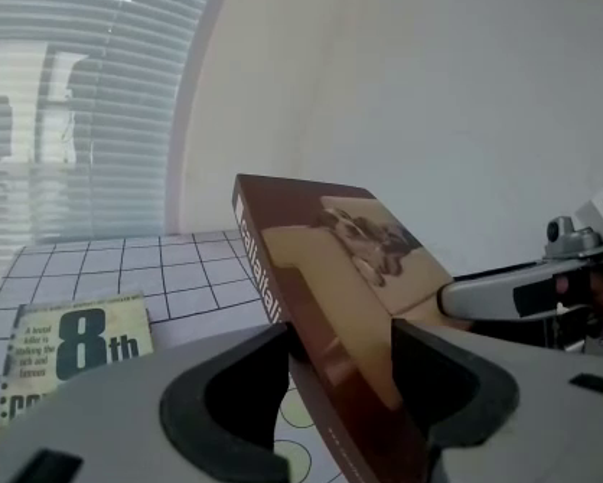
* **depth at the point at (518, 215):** 19.7 cm
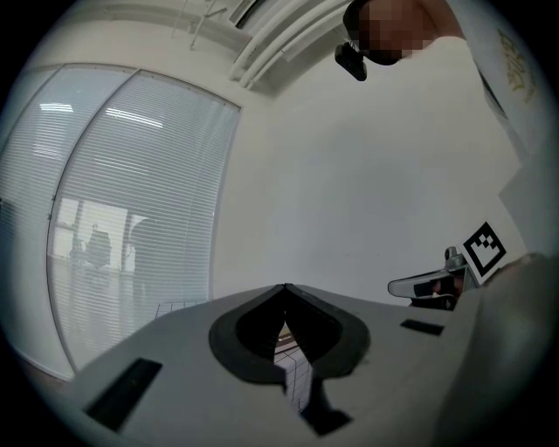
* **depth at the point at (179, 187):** 66.5 cm
